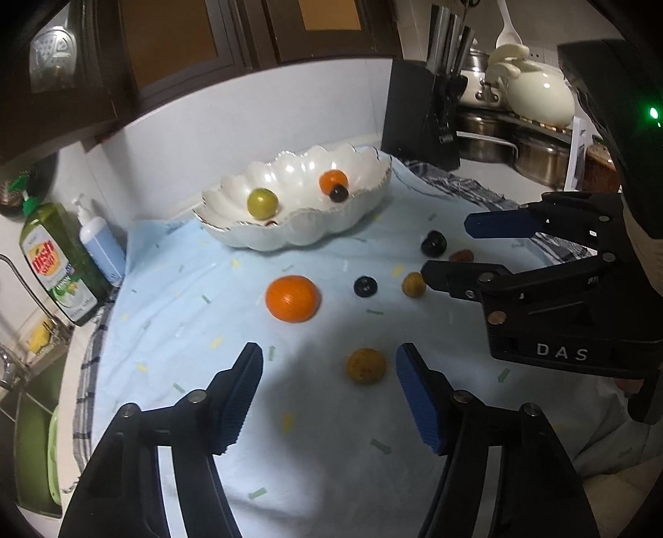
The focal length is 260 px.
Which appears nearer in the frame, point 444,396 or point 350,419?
point 444,396

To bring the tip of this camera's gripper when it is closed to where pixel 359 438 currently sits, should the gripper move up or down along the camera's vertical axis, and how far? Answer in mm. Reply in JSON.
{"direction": "down", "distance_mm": 66}

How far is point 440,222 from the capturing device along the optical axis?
0.290 metres

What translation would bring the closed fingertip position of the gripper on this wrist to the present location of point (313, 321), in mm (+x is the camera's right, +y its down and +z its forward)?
(-13, 0, 91)

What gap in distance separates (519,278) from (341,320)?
0.153 m

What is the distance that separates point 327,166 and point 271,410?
1.297 ft

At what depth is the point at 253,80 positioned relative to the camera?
0.338 meters

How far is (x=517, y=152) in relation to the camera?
377 mm

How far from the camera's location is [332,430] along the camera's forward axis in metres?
0.148

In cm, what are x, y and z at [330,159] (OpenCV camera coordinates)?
(0.4, -21.7, 41.8)

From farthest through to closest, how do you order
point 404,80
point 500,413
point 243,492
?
point 404,80, point 243,492, point 500,413

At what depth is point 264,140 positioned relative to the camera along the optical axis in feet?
1.383

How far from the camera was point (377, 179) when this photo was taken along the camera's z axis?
328mm

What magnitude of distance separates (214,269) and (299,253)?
4.50 inches

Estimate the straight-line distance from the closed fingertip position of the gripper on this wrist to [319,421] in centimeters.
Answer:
6.6

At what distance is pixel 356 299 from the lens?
231mm

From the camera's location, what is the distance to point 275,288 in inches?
8.40

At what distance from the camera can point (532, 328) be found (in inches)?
2.48

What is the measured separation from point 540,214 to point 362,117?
0.495m

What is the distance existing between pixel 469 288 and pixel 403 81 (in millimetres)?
437

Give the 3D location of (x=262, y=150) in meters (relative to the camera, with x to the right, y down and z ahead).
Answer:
(-0.126, -0.251, 0.431)

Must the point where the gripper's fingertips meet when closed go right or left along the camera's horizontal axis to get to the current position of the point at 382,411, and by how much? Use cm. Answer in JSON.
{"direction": "right", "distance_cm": 3.6}

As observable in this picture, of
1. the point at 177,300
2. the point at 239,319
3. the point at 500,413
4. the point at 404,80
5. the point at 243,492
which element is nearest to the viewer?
the point at 500,413

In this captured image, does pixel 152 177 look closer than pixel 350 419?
No

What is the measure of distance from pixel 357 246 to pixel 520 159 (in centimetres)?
44.4

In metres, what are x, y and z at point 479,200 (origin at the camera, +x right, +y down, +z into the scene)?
(0.230, -0.123, 0.326)

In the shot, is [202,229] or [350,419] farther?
[202,229]
